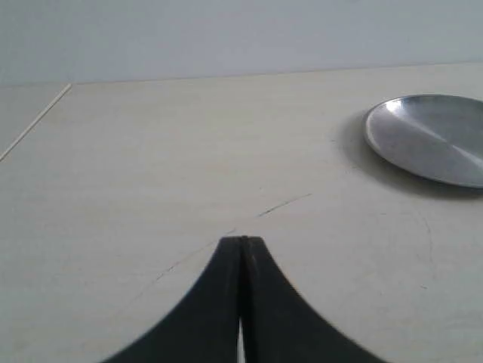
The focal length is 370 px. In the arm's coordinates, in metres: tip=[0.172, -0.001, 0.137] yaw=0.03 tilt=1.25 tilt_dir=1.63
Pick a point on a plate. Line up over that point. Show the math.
Plate: at (429, 137)
Spot straight below the gripper: below the image
Error right in the image: about 0.218 m
Error up in the image: about 0.308 m
Image right, in the arm's axes = (cos(yaw), sin(yaw)) = (cos(0.03), sin(0.03)) = (1.000, 0.030)
Image up, in the arm's axes = (-sin(yaw), cos(yaw)) = (-0.030, 1.000)
Move = error right * image right + error up * image up = 0.218 * (1.000, 0.030) + 0.308 * (-0.030, 1.000) = (0.209, 0.315) m
New position = tip + move = (0.172, -0.001) + (0.209, 0.315) = (0.381, 0.314) m
Length of the move = sqrt(0.209^2 + 0.315^2) = 0.378 m
Lined up before the move (within 0.02 m)? 0.378 >= 0.02, so no
